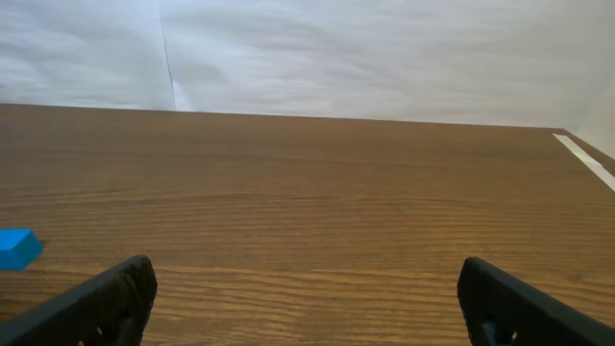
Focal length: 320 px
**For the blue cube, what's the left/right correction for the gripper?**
Probably 26.8 cm to the left.

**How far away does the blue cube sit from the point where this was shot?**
29.0 cm.

